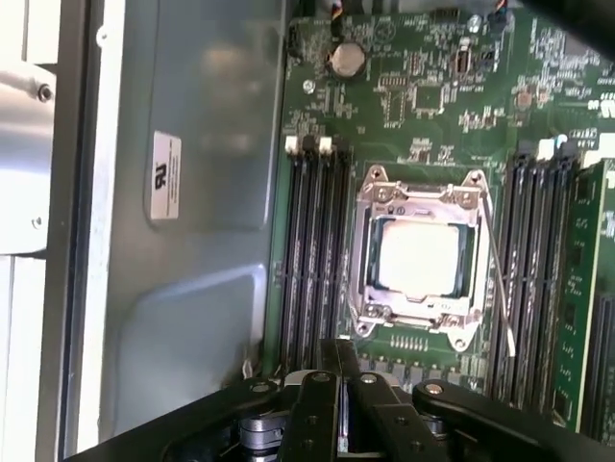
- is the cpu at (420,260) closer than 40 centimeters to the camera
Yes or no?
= Yes
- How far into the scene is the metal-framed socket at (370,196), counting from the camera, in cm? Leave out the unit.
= 22
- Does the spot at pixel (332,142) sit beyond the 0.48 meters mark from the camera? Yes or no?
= No
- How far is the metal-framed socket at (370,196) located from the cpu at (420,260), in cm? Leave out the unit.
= 5
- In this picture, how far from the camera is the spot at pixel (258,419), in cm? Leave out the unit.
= 10
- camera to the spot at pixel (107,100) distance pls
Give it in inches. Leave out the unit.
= 4
